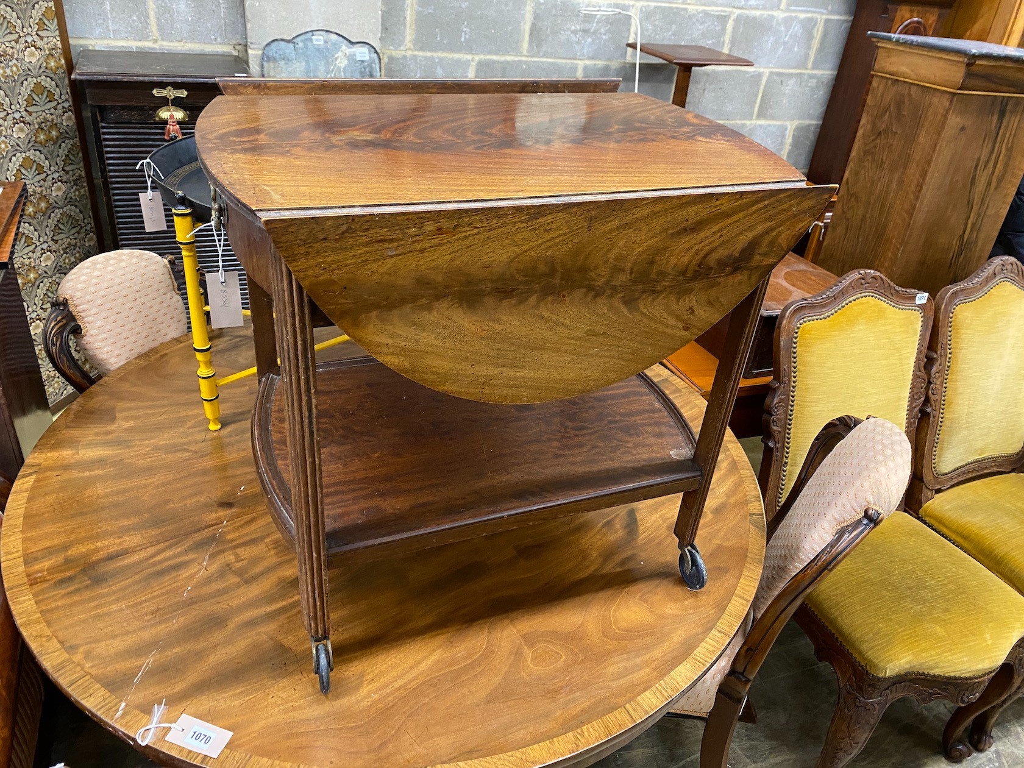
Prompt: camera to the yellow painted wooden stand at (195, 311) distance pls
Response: 145.7cm

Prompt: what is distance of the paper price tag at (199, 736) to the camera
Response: 109.9cm

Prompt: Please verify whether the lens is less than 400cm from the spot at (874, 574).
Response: yes

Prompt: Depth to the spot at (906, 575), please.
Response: 176.8cm

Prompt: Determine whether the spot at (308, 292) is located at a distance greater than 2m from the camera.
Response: no

